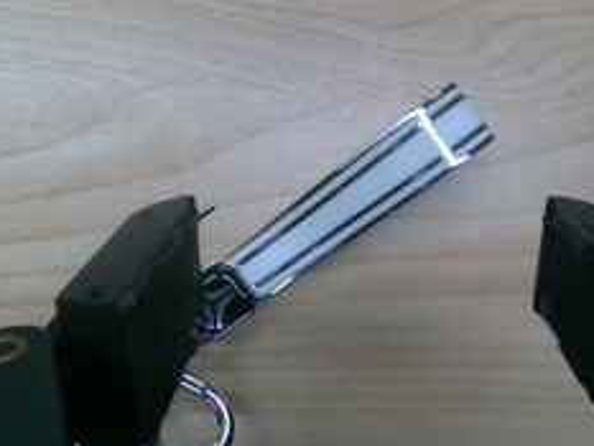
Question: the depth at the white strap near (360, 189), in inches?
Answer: That's 5.4 inches.

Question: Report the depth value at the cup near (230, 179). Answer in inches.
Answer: No cup in view, so I can't say.

